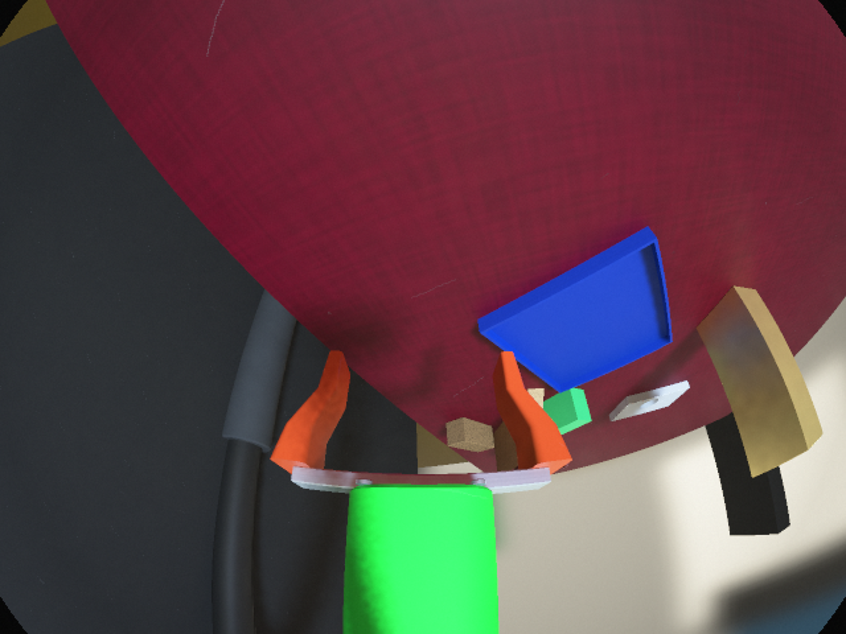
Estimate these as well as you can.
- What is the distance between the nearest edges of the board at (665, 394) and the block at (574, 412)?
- Roughly 0.106 m.
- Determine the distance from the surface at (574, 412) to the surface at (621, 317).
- Roughly 0.133 m.
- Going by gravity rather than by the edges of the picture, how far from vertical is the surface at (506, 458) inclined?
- Roughly 0°.
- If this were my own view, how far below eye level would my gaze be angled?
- Roughly 38°.
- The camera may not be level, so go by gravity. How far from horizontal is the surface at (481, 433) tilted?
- Roughly 90°.
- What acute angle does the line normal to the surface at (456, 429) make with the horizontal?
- Roughly 1°.
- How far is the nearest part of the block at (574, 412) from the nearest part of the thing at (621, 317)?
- Roughly 0.021 m.
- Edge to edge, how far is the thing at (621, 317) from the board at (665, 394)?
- Roughly 0.146 m.
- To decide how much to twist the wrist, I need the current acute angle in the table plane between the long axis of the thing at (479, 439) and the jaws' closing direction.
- Roughly 45°.
